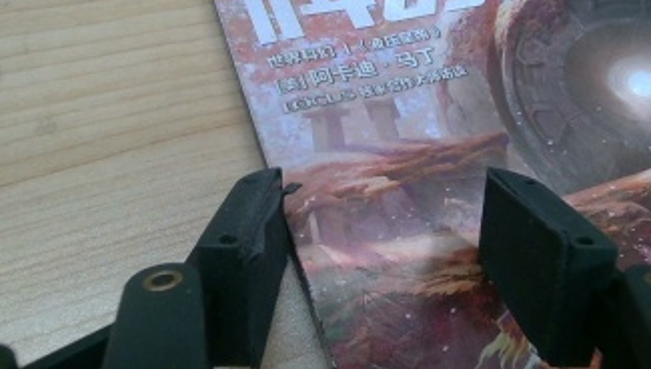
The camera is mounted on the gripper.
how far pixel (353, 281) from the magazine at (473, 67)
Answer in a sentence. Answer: The straight-line distance between pixel (353, 281) and the magazine at (473, 67) is 84 millimetres.
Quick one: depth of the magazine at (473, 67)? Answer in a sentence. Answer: Relative to the camera, the magazine at (473, 67) sits at a depth of 143 millimetres.
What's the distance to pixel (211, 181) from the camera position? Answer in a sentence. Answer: The distance from the camera to pixel (211, 181) comes out to 124 millimetres.
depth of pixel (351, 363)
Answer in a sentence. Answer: The distance from the camera to pixel (351, 363) is 100 millimetres.
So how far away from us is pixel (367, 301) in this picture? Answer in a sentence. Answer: Pixel (367, 301) lies at roughly 106 millimetres from the camera.
